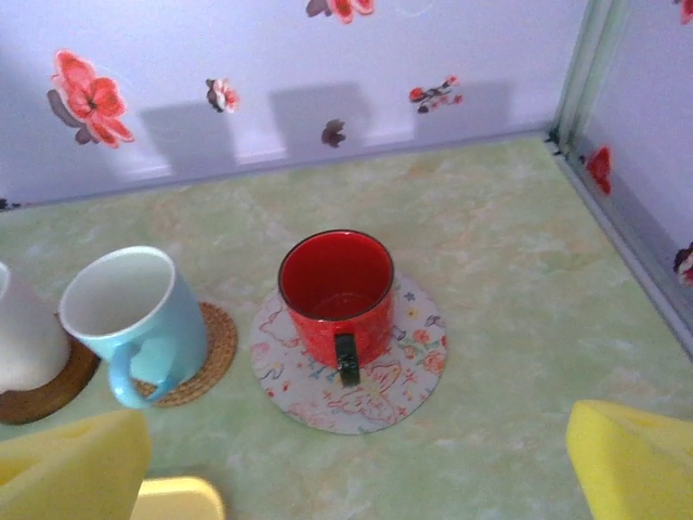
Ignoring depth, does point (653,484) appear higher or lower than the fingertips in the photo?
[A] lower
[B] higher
A
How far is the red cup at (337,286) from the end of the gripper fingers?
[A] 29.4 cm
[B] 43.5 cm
A
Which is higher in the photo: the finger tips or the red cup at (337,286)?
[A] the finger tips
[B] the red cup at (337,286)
B
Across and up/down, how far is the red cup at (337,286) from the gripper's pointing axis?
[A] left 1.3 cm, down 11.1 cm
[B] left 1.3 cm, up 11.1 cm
A
